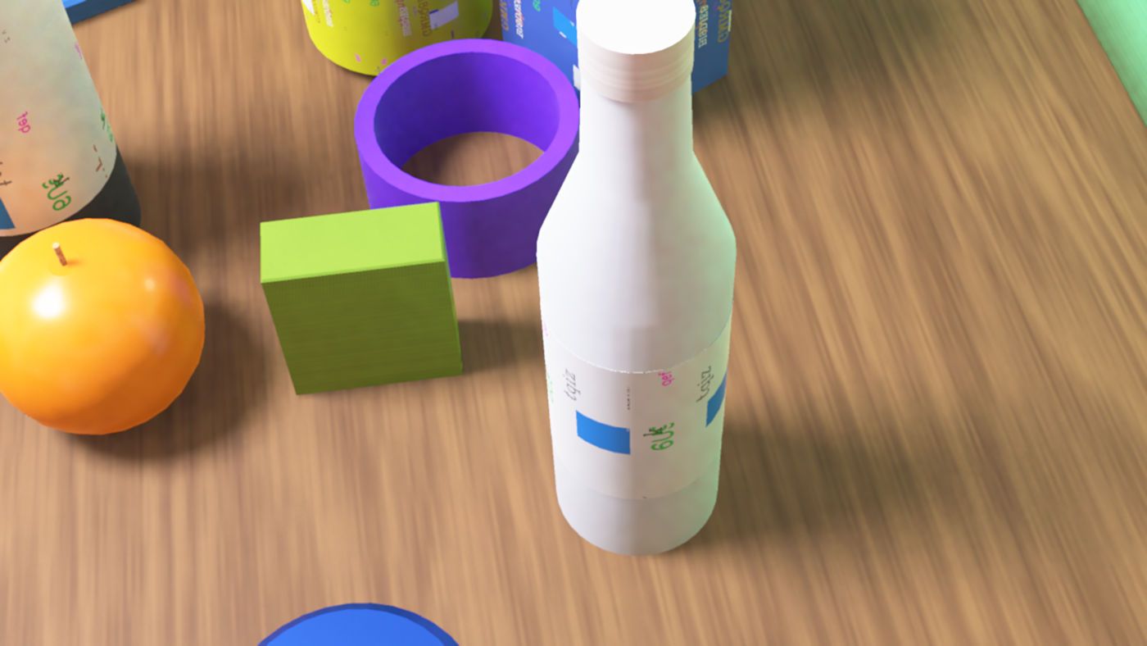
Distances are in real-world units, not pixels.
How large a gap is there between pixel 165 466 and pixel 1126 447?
14.26 inches

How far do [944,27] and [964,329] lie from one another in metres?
0.17

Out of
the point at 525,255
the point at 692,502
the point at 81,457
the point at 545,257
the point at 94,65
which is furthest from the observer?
the point at 94,65

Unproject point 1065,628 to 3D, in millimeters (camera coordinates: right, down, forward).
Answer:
(170, 106, 537)

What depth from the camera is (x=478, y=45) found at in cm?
65.3

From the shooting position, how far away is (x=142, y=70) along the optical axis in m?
0.72

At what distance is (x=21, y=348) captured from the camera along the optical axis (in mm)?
546

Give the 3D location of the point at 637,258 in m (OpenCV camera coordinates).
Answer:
(0.018, -0.018, 0.437)

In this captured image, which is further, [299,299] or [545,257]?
[299,299]

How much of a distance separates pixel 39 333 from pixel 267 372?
0.10 m

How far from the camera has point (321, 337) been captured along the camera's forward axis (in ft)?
1.90

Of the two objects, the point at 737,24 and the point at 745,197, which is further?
the point at 737,24

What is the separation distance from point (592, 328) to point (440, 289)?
0.405 feet

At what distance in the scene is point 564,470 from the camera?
1.774 feet

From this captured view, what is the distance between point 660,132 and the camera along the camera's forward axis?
0.41 metres

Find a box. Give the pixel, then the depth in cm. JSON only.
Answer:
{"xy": [361, 297], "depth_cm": 56.3}

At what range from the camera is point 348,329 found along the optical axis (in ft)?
1.89

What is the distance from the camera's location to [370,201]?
0.64m
